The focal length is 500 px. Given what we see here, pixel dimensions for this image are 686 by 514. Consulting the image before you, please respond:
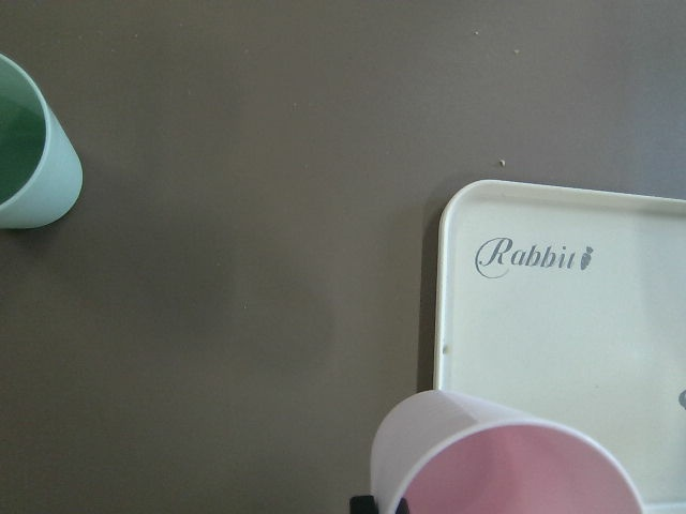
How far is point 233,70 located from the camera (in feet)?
1.000

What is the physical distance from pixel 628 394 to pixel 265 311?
0.255 metres

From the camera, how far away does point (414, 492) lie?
0.714ft

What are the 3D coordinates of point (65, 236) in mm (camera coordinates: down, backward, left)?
(-13, -278, 155)

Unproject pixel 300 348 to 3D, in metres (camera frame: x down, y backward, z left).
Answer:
(0.053, -0.300, 0.026)

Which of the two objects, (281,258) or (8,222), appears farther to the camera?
(281,258)

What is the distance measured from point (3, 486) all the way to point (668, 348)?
42.4 cm

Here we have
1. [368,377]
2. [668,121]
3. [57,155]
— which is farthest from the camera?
[668,121]

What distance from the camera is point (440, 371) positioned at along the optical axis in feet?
1.023

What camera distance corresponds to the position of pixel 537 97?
348 millimetres

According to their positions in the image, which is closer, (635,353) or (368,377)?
(368,377)

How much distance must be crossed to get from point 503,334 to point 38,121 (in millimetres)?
303

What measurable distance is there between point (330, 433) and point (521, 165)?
0.712 ft

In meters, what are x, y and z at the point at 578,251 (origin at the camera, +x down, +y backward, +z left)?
(-0.006, -0.343, -0.162)

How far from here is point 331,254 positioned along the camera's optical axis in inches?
12.15

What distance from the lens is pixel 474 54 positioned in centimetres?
34.1

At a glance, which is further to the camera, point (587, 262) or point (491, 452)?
point (587, 262)

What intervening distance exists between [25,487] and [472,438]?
0.770ft

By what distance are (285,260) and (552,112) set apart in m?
0.215

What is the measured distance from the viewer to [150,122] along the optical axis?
29.2 centimetres

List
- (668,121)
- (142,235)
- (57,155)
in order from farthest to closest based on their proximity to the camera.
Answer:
(668,121)
(142,235)
(57,155)

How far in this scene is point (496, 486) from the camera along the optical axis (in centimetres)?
21.6

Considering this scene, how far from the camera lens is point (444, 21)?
0.338m
